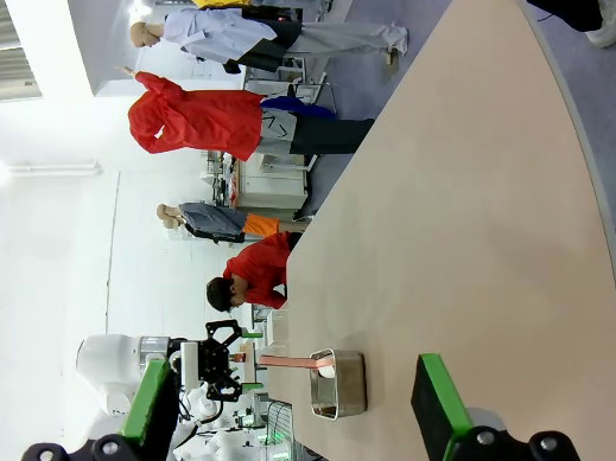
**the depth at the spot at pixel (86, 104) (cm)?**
411.7 cm from the camera.

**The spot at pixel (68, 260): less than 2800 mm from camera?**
no

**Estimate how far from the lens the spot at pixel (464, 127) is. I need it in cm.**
The depth is 45.5 cm.

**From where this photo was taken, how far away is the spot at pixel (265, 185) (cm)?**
It's 479.8 cm away.

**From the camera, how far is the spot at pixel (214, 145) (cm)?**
Approximately 271.1 cm.

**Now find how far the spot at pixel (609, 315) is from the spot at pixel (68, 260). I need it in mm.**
Straight line: 5194 mm.

